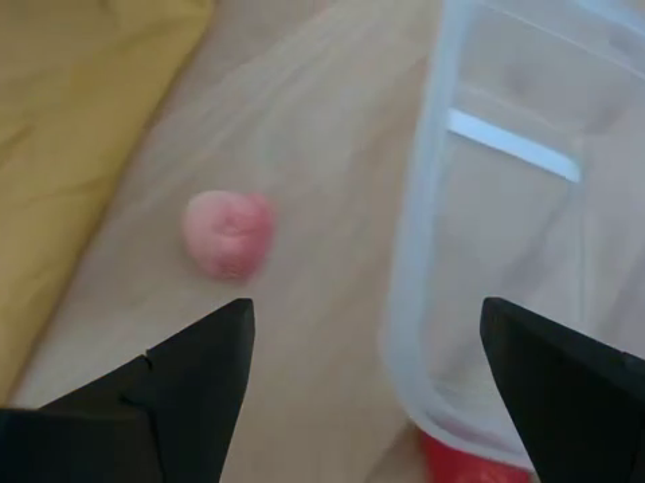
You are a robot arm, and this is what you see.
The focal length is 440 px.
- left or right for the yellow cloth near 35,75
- Left.
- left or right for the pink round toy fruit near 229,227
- Left.
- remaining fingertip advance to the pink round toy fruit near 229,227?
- 3.4 cm.
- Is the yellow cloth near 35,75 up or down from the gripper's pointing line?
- Up.
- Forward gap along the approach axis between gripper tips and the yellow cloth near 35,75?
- 6.3 cm.
